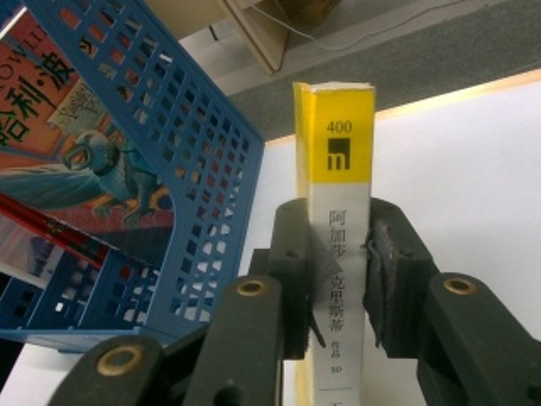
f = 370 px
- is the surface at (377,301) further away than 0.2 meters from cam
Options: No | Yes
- No
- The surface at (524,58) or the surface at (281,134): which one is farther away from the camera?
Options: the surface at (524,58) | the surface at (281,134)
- the surface at (281,134)
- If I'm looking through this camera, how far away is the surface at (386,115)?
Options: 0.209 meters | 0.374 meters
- 0.374 meters
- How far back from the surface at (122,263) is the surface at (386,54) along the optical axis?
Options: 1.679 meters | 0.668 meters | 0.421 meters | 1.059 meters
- 1.059 meters
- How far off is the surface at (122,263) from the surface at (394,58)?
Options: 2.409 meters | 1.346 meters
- 1.346 meters
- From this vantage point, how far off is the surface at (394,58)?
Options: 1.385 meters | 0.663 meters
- 1.385 meters
